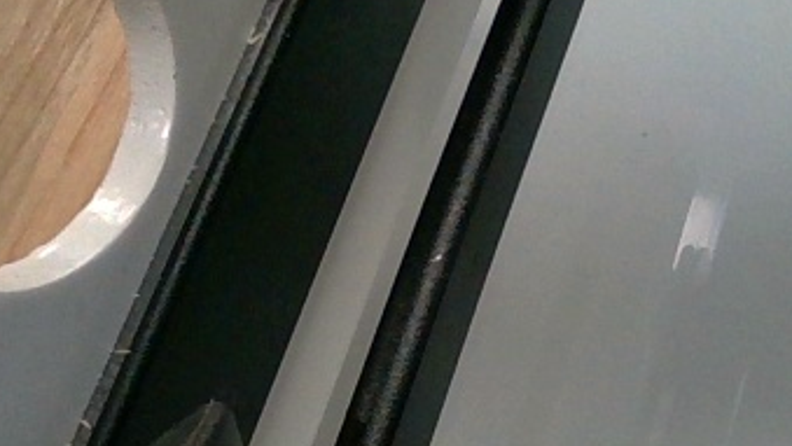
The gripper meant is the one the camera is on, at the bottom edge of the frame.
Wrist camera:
Question: Relative to the TCP, is the half-round notch at column 92, row 127 off to the right?
a) No
b) Yes
Answer: a)

Question: Does the long black bar handle at column 470, row 187 lie left or right of the jaws?
a) left
b) right
Answer: a)

Question: Moving forward 0.01 m along where it's aimed, does the hand stay short of the long black bar handle at column 470, row 187?
a) No
b) Yes
Answer: b)

Question: Guess how far the half-round notch at column 92, row 127 is from the lens.
a) 0.18 m
b) 0.11 m
c) 0.29 m
Answer: a)

